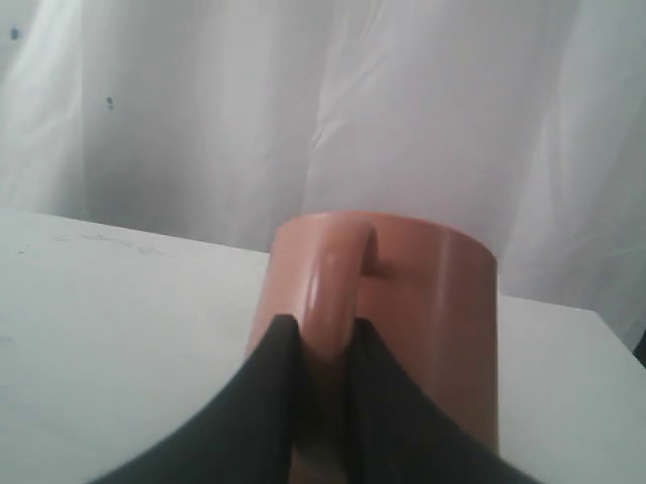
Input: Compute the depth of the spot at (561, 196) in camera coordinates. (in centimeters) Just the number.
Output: 54.7
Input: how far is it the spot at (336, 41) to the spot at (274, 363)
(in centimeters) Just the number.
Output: 45.4
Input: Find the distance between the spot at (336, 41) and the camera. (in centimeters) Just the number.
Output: 49.6
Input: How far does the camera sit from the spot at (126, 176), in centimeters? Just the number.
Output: 55.2
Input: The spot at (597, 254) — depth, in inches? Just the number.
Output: 22.4
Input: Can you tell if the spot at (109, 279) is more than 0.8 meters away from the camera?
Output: Nope
